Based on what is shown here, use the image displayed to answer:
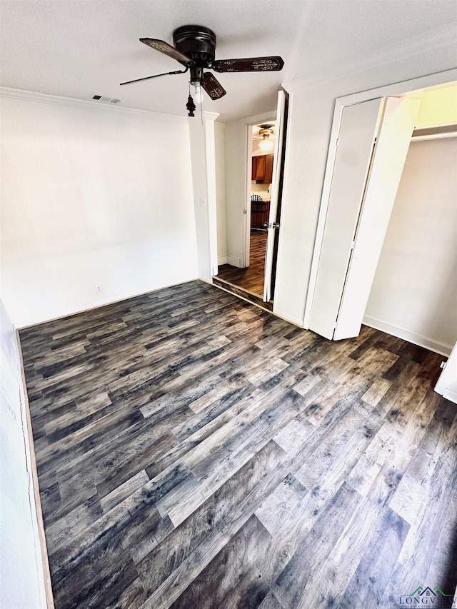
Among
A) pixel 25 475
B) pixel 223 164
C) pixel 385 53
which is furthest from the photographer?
pixel 223 164

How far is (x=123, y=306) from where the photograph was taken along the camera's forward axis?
3.50 metres

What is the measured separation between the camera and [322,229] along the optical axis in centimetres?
241

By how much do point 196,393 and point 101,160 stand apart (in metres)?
2.98

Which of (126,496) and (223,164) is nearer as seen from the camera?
(126,496)

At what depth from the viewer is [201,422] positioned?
1.81 meters

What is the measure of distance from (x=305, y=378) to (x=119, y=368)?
5.67 ft

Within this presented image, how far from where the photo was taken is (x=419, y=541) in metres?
1.21

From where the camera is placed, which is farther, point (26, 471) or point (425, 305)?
point (425, 305)

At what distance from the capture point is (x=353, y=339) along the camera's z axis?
2.72 meters

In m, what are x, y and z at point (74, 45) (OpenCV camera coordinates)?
(-1.00, -1.69, 1.61)

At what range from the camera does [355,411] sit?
1.88m

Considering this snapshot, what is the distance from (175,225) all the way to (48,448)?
10.4ft

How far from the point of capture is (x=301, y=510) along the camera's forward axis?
133 centimetres

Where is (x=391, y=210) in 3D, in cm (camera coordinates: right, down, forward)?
(156, -89, 237)

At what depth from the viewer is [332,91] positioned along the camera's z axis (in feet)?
6.61

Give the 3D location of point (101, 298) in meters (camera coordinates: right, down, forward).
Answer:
(-1.80, -0.09, 3.50)

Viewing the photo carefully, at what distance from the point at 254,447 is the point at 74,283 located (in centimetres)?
296

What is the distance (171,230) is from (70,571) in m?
3.64

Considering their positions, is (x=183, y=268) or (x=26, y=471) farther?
(x=183, y=268)

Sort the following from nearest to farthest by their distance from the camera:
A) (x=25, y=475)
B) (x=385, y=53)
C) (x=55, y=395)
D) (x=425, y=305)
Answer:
(x=25, y=475) → (x=385, y=53) → (x=55, y=395) → (x=425, y=305)

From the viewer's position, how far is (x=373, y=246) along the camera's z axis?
2.28 meters

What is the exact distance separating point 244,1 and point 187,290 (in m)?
3.13
